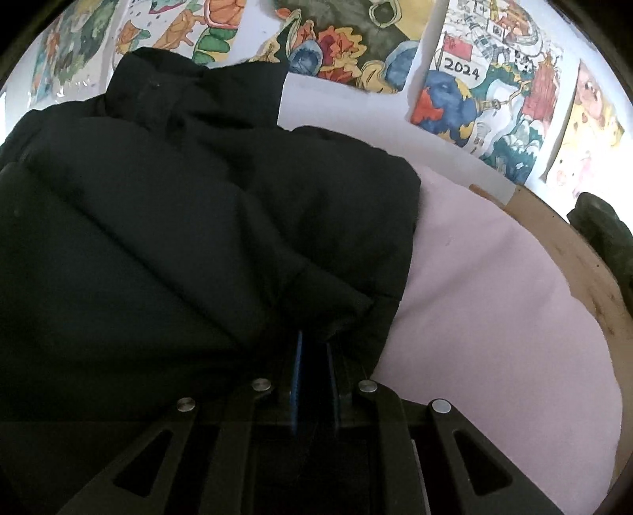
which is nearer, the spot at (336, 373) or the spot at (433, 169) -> Should be the spot at (336, 373).
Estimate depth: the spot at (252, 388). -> Close to 73 millimeters.
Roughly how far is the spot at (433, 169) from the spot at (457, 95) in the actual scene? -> Just about 134 millimeters.
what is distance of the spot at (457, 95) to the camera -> It's roughly 232 millimeters from the lens.
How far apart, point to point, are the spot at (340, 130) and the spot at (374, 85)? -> I get 88 millimeters.
